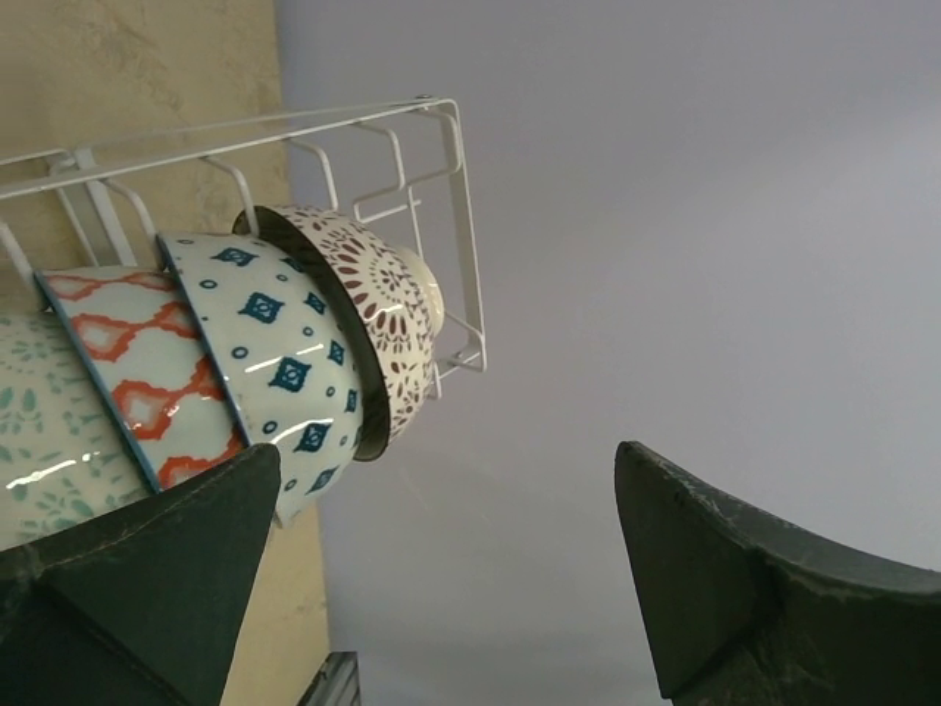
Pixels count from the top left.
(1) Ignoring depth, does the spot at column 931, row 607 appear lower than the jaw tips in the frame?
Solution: yes
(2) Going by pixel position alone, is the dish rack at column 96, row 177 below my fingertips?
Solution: no
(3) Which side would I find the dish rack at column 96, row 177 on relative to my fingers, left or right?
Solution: left
